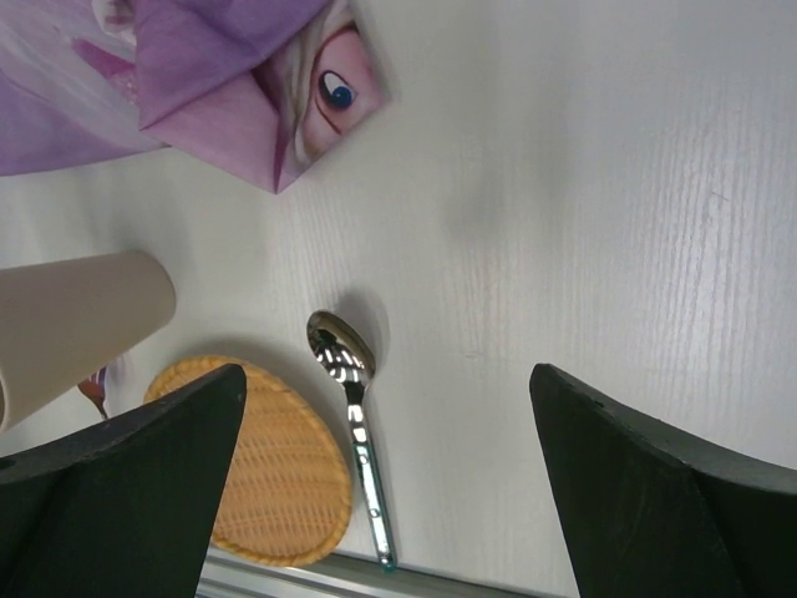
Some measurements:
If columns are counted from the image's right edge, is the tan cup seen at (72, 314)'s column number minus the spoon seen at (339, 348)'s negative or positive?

positive

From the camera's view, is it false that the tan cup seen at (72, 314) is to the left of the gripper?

no

